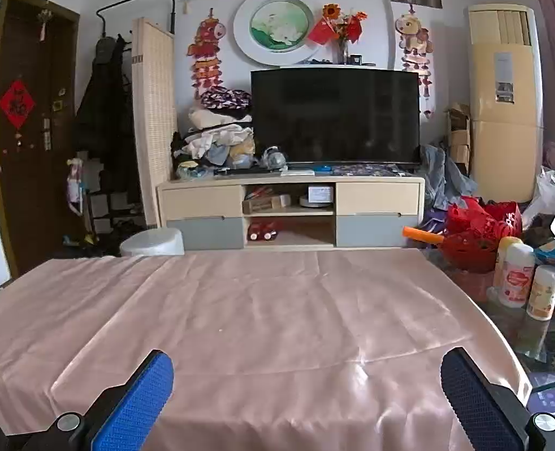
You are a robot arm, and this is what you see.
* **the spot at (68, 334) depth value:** 441 millimetres
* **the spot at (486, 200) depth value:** 1703 millimetres
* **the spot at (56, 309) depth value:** 526 millimetres
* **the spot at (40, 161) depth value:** 2108 millimetres
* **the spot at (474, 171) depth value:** 1749 millimetres
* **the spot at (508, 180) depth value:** 1608 millimetres
